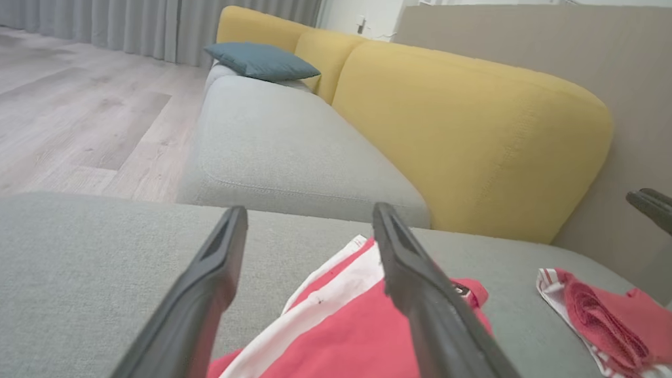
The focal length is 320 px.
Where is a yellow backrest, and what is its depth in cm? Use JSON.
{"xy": [492, 132], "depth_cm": 67.7}
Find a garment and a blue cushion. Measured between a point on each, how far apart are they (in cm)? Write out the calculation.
Garment: at (329, 358), depth ≈ 22.7 cm
Blue cushion: at (259, 61), depth ≈ 161.0 cm
Offset in the image plane ≈ 79.3 cm
Depth offset = 161.0 − 22.7 = 138.3 cm
Total distance = √(offset in the image plane² + depth offset²) = √(79.3² + 138.3²) = 159.4 cm
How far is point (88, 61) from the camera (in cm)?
252.6
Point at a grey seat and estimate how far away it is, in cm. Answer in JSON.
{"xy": [283, 160], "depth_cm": 69.9}
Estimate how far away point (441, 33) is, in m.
1.411
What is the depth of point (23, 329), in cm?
22.8
